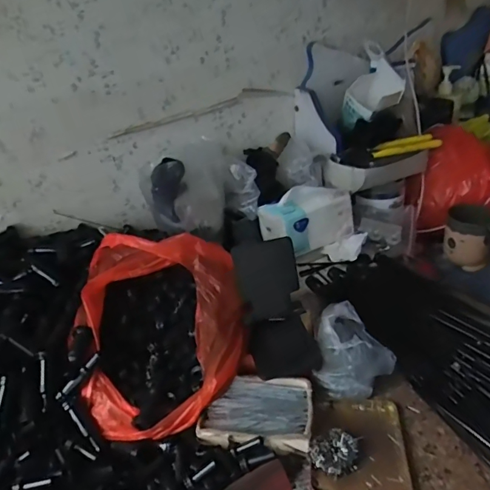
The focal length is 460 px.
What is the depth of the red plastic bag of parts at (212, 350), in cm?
56.7
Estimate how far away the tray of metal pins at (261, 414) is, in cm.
53.0
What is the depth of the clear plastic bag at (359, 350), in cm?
59.3
